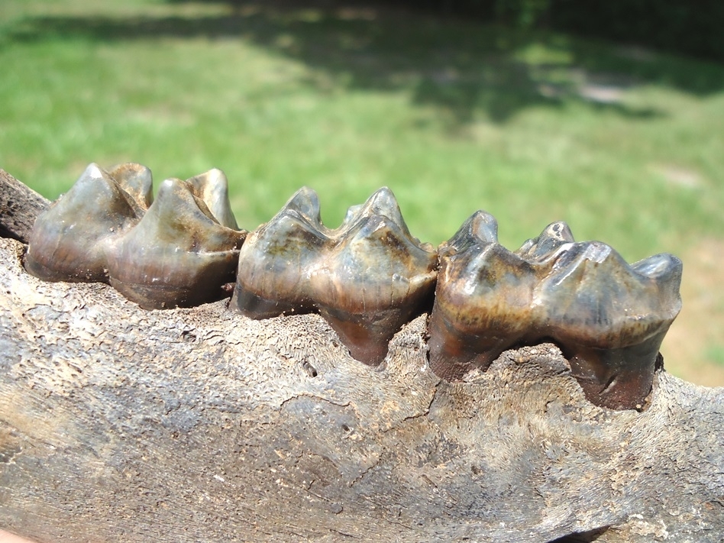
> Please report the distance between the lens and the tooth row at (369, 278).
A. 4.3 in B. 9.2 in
A. 4.3 in
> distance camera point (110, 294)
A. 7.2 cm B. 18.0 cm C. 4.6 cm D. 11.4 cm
D. 11.4 cm
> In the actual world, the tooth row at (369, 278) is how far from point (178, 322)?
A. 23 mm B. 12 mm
A. 23 mm
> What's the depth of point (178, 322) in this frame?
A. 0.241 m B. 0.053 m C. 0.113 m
C. 0.113 m
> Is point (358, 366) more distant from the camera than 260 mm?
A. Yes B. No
B. No
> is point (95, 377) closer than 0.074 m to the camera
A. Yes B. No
B. No
